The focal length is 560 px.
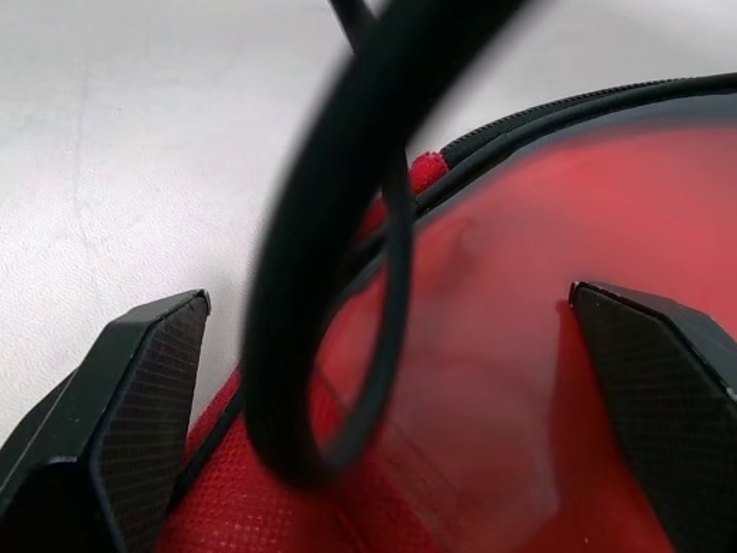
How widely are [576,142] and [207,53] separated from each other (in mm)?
103

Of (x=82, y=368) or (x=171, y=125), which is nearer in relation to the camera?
(x=82, y=368)

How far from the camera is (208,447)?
85 millimetres

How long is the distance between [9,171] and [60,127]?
17mm

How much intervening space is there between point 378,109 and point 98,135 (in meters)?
0.079

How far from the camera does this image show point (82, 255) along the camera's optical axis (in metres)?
0.117

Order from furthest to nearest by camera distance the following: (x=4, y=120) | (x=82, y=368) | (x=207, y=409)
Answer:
1. (x=4, y=120)
2. (x=207, y=409)
3. (x=82, y=368)

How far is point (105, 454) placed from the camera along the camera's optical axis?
59 mm

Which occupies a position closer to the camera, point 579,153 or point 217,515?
point 217,515

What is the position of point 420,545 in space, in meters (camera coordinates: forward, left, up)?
(0.080, -0.007, -0.038)

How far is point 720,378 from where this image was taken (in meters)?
0.068

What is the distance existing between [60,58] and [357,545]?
5.95 inches

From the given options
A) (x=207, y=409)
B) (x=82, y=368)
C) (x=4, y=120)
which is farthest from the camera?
(x=4, y=120)

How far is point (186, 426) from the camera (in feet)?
0.269

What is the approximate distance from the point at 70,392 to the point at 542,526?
7.1 centimetres

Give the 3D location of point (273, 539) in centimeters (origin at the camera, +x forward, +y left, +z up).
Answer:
(7.8, 1.3, -3.7)

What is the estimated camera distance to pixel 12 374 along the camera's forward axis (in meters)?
0.101

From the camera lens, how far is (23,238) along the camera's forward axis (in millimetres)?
118

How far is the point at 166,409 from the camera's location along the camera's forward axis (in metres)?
0.075

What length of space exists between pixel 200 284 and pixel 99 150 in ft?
0.161

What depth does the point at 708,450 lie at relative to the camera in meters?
0.069

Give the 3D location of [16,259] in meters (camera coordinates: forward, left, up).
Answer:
(0.115, 0.077, 0.004)

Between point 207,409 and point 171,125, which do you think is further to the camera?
point 171,125
